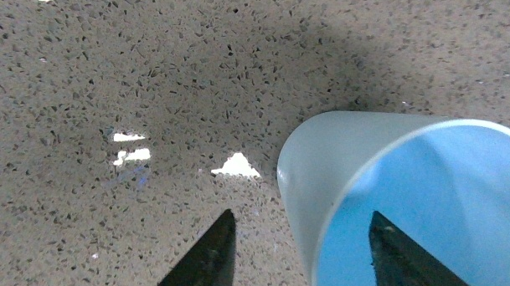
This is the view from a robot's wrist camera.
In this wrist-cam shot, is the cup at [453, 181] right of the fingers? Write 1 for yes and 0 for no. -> 1
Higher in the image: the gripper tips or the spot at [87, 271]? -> the gripper tips
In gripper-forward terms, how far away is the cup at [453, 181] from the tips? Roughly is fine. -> 3 centimeters
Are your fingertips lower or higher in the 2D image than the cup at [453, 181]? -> lower
